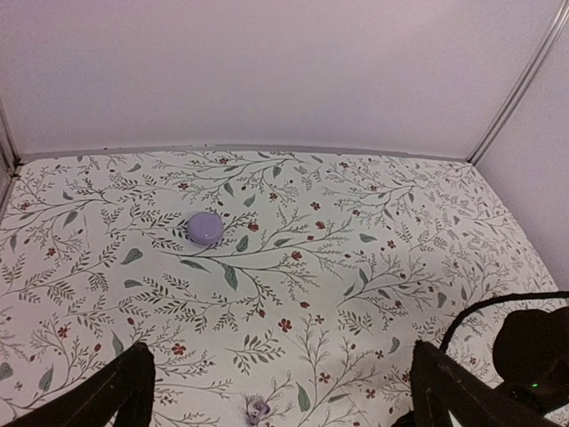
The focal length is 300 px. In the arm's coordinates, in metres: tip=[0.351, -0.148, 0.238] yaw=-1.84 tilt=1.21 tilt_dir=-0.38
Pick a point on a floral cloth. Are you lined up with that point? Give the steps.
Floral cloth: pixel (348, 258)
Spot straight below the gripper: (222, 410)
Offset right in the image ≈ 0.166 m
Offset up in the image ≈ 0.218 m
Image right, in the arm's axes = (cos(yaw), sin(yaw)) = (cos(-1.84), sin(-1.84)) = (-0.266, -0.964)
Image up, in the arm's axes = (-sin(yaw), cos(yaw)) = (0.964, -0.266)
Move = offset right × image right + offset up × image up = 0.166 × (-0.266, -0.964) + 0.218 × (0.964, -0.266) = (0.166, -0.218) m
Goal = tip + move = (0.351, -0.148) + (0.166, -0.218) = (0.517, -0.366) m
Distance to move = √(0.166² + (-0.218)²) = 0.274 m
Lined up (within 0.02 m)? 0.274 ≥ 0.02, so no
